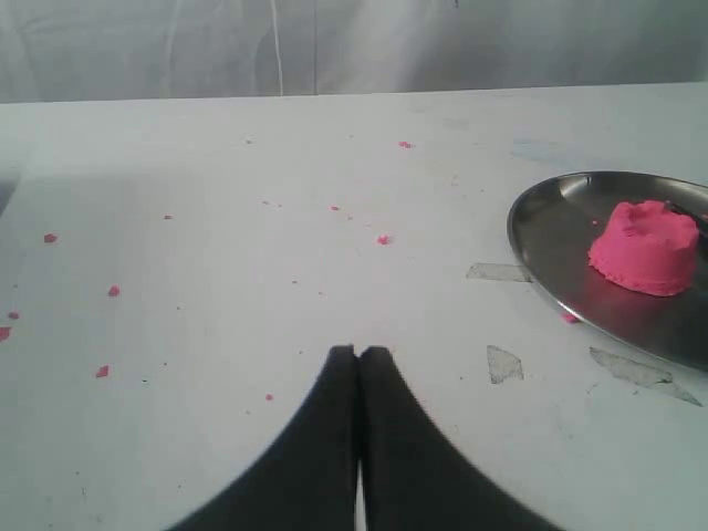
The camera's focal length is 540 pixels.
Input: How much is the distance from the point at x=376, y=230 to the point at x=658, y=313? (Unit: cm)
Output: About 21.6 cm
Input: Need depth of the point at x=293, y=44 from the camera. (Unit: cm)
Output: About 75.7 cm
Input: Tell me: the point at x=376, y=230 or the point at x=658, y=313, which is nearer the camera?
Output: The point at x=658, y=313
